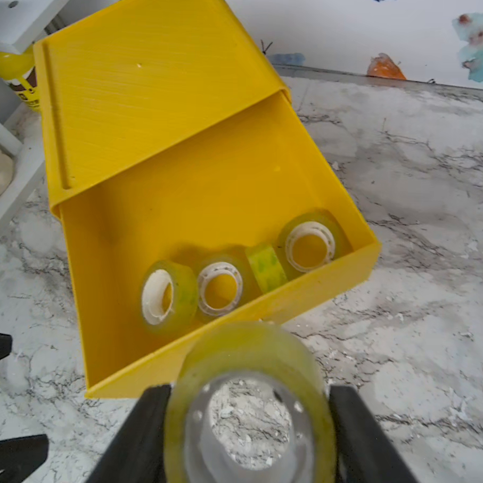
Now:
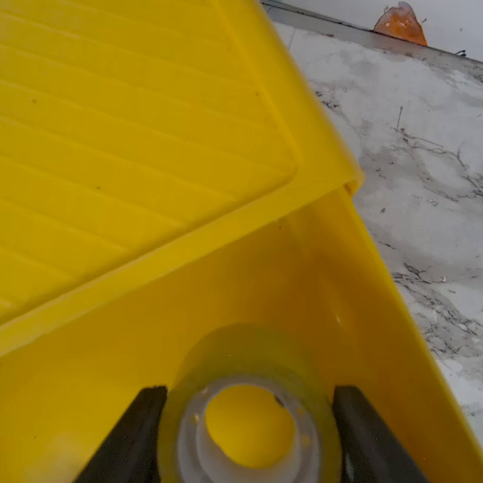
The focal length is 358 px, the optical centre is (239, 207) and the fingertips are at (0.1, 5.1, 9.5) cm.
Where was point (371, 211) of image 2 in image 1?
[364, 183]
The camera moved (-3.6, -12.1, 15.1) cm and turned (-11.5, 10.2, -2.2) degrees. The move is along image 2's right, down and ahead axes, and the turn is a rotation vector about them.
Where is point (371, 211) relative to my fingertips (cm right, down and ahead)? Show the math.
In image 1: (364, 183)
Lens distortion: small
Corrected for the turn = (364, 183) rotated by (11.5, -10.2, 2.2) degrees = (301, 115)
Shift in y = 115 − 211 = -96 px
Pixels from centre = 115 − 207 = -92 px
Depth = (focal length × move down − pixels from centre × move ahead) / shift = (358 × (-12.1) − (-92) × 15.1) / (-96) = (-4331.8 − (-1389.2)) / (-96) = -2942.6 / (-96) = 30.7 cm
Right of the camera = (x − centre x) × depth / focal length = (371 − 239) × 30.7 / 358 = 11.3 cm
Down from the camera = (y − centre y) × depth / focal length = (211 − 207) × 30.7 / 358 = 0.3 cm
Offset = (right, down, depth) − fingertips = (11.3, 0.3, 30.7) − (0.1, 5.1, 9.5) = (11.2, -4.8, 21.2) cm
Is that point where the fingertips would close? no
